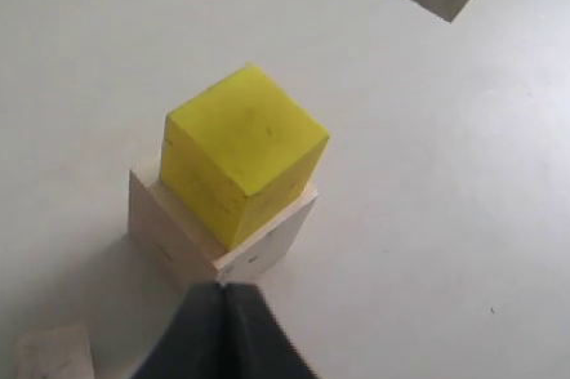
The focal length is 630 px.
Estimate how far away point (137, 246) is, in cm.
42.5
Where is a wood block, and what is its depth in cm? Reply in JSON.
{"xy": [57, 377], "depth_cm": 33.6}
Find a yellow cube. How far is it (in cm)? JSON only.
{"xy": [243, 148], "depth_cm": 30.7}
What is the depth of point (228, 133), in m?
0.31
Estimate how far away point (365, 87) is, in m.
0.53
